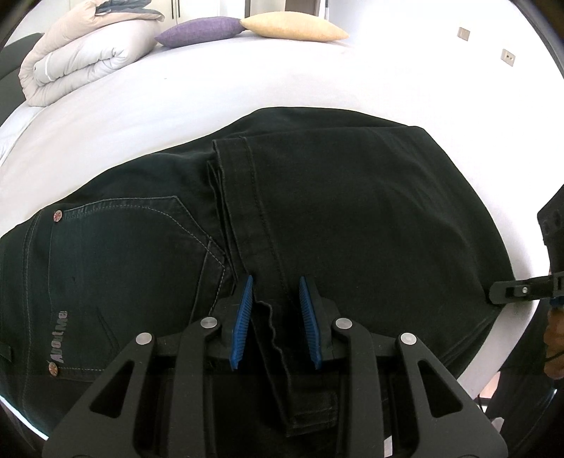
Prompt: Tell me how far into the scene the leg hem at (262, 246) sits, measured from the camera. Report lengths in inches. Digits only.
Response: 5.3

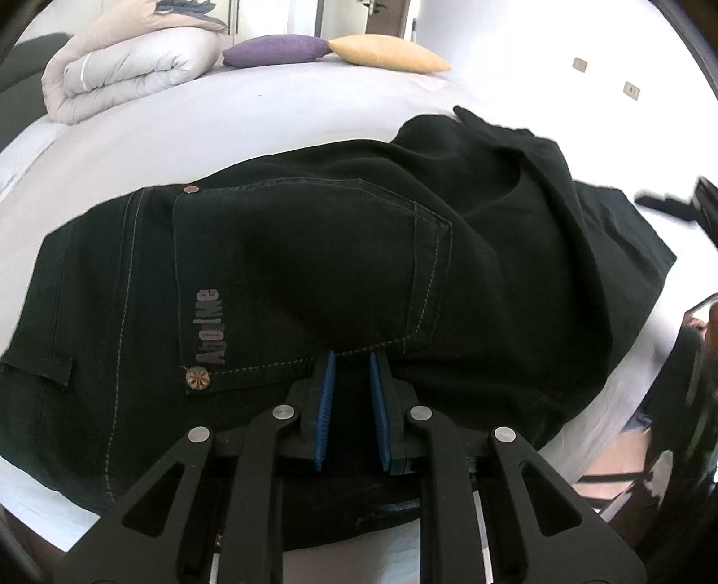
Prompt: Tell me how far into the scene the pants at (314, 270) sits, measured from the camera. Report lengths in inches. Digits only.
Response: 4.8

